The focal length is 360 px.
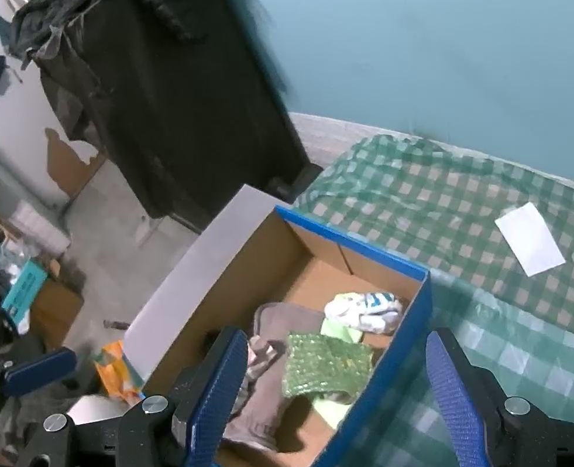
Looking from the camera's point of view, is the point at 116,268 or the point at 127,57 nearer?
the point at 127,57

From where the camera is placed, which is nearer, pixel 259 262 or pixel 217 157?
pixel 259 262

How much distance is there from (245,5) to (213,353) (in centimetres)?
108.4

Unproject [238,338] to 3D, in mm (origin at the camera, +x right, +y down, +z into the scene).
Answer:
(-16, 33, 111)

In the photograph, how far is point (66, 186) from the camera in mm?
2498

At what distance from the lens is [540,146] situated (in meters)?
0.701

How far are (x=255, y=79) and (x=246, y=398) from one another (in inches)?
38.63

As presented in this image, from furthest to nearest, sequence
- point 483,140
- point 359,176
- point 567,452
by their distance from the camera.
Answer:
1. point 359,176
2. point 483,140
3. point 567,452

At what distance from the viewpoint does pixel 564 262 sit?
0.657m

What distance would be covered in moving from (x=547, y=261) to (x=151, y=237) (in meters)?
1.776

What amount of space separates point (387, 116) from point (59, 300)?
182.9 centimetres

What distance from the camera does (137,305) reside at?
163.7cm

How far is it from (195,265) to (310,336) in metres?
0.291

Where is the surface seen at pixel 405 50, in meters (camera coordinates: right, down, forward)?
(0.269, -0.439, 0.749)

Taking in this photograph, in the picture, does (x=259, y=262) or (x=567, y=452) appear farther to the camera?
(x=259, y=262)

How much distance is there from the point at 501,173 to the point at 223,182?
0.837 metres

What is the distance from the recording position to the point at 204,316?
44.4 centimetres

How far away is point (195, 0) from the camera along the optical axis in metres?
0.789

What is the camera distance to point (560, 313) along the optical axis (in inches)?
23.97

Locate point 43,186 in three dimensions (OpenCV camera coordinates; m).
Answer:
(-1.923, -0.370, 2.345)

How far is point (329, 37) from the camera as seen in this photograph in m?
0.856

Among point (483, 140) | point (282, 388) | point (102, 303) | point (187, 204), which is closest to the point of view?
point (282, 388)

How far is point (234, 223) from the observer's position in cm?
64.4
